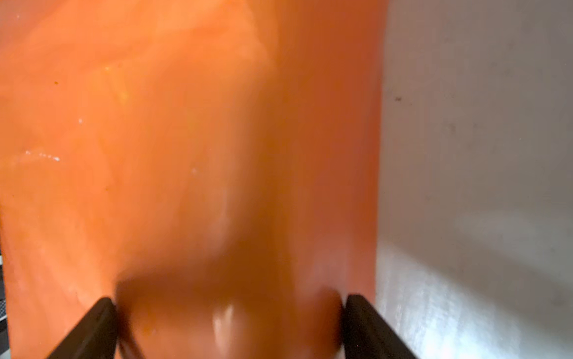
Pixel x=561, y=177 lies at roughly 10.3 cm from the camera.
The picture puts pixel x=549, y=251 at a depth of 10.8 cm.
The estimated distance from pixel x=549, y=251 to pixel x=49, y=27 is 15.6 cm.
